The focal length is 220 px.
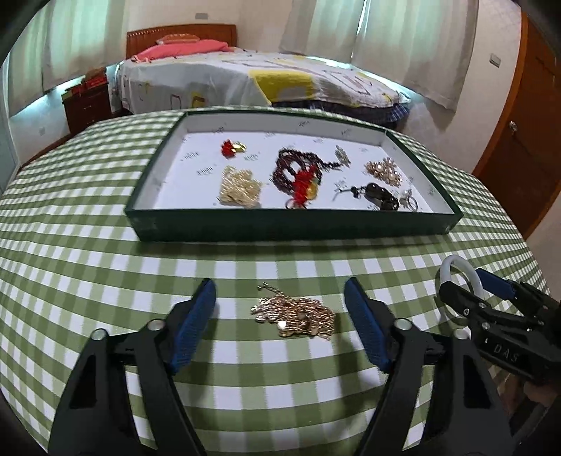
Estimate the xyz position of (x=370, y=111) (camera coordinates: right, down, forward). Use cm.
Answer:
(44.2, -56.6, 89.4)

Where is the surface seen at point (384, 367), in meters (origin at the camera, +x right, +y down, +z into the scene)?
(0.037, 0.050, 0.058)

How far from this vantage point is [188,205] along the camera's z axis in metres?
0.18

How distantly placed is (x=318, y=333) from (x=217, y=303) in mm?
66

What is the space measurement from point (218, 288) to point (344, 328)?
3.41 inches

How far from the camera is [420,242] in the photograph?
190 millimetres

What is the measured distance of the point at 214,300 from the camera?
0.370 feet

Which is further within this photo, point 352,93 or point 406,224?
point 352,93

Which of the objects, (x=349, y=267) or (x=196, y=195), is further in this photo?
(x=196, y=195)

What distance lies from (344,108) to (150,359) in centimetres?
87.1

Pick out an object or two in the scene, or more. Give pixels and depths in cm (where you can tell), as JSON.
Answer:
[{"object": "gold brooch", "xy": [296, 314], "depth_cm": 12.6}, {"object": "green tray", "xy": [294, 224], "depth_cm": 15.4}, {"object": "bed", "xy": [280, 81], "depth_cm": 45.1}, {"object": "wooden door", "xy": [518, 140]}, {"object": "dark nightstand", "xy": [87, 102]}]

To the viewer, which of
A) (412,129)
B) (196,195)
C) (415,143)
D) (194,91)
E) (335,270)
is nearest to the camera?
(335,270)

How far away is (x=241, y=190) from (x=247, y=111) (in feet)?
0.54

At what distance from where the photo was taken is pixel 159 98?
2.344 feet

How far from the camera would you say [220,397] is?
3.42 inches

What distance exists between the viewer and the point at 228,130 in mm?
286

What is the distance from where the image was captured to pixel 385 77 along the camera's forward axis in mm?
1171

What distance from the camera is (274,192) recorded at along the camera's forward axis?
0.676ft
